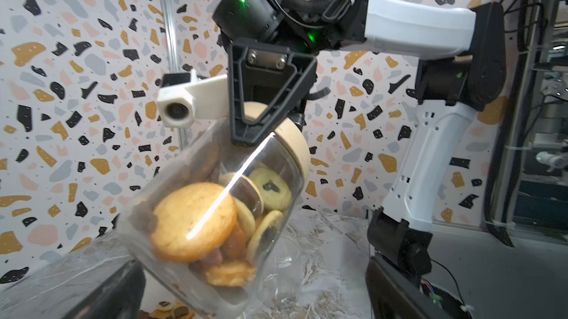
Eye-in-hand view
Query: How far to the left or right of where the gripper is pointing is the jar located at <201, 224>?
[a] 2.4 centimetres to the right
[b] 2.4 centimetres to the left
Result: [b]
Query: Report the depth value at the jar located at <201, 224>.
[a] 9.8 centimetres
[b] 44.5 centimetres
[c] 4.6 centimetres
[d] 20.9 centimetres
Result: [a]
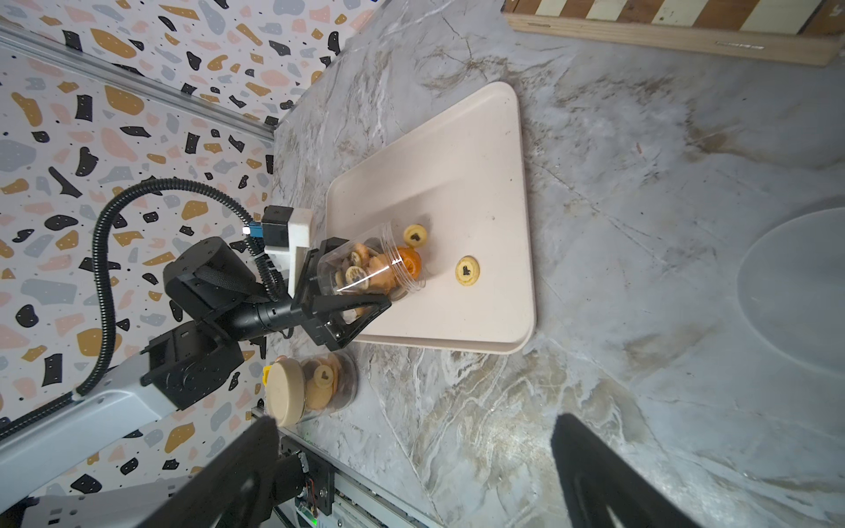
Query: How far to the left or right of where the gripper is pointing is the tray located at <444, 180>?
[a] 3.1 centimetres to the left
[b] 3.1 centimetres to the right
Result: [b]
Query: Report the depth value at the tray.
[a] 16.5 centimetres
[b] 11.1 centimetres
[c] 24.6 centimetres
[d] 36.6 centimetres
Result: [d]
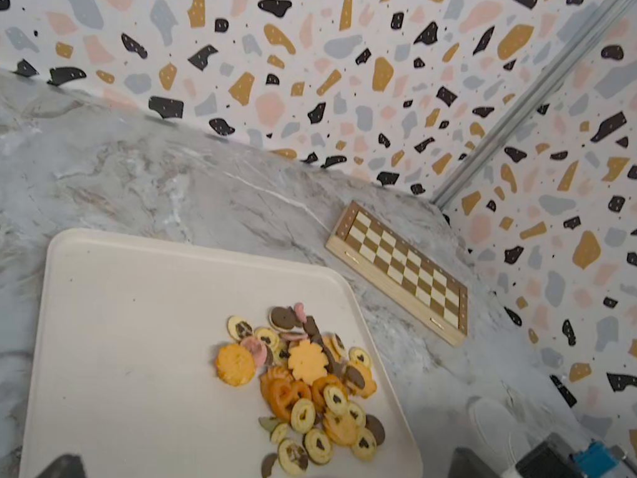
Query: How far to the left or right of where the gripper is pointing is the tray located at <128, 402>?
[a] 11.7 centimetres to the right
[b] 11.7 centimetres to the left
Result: [b]
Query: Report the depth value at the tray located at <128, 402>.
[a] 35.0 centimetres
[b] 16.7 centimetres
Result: [a]
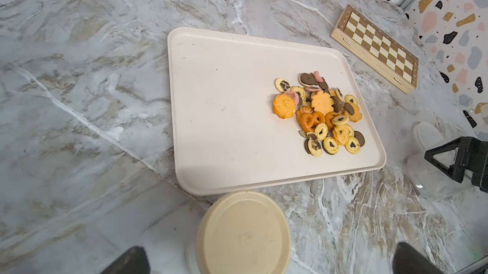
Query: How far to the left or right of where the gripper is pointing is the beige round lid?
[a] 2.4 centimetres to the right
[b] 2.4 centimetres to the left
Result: [b]
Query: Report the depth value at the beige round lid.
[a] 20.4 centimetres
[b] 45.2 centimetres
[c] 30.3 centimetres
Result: [a]
